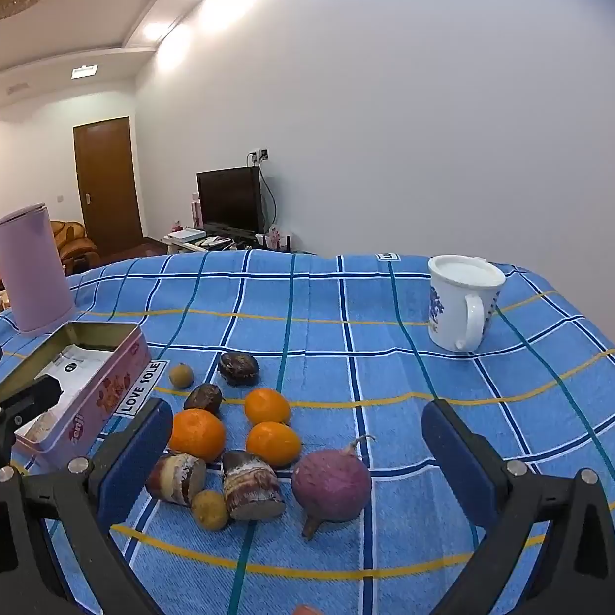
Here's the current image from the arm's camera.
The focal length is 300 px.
Could a parallel gripper set to 2.1 cm close around the dark brown fruit located at column 239, row 369?
No
distance camera the round purple turnip located at column 332, row 482
Answer in a sentence.
The range from the camera to the round purple turnip located at column 332, row 482 is 15.3 cm.
i need the depth for the small yellow fruit located at column 209, row 507
Answer in a sentence.
The distance between the camera and the small yellow fruit located at column 209, row 507 comes out to 16.1 cm.
Find the depth of the dark brown fruit located at column 239, row 369. Answer in a sentence.
In camera coordinates, the dark brown fruit located at column 239, row 369 has a depth of 28.8 cm.
Looking at this photo, what's the depth of the blue checked cloth located at column 335, row 333? Answer in a sentence.
Along the camera's viewing axis, the blue checked cloth located at column 335, row 333 is 37.8 cm out.
